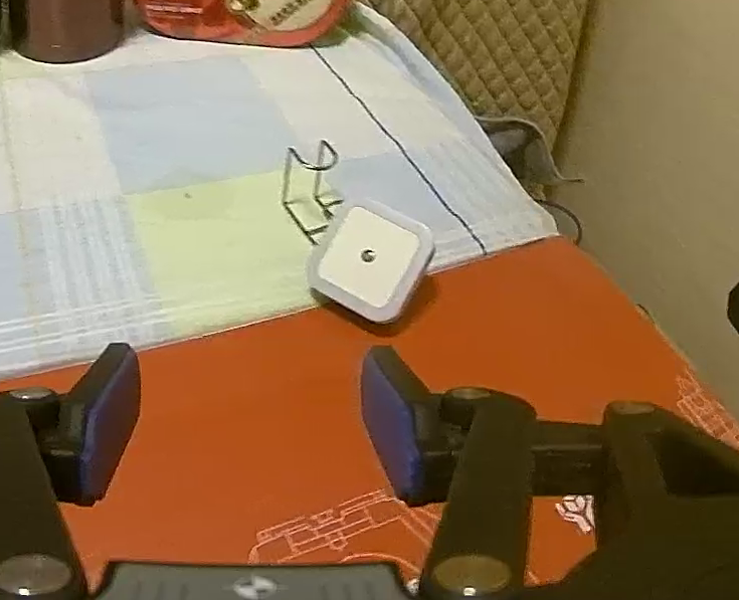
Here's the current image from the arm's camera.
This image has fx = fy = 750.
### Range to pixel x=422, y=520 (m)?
0.369 meters

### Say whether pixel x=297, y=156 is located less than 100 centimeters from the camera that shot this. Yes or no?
yes

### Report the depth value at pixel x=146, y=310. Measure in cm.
43.1 centimeters

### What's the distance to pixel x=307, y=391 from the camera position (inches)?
16.3 inches

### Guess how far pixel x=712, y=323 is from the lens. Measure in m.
0.999 meters

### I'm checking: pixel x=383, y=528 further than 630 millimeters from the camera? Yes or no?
no

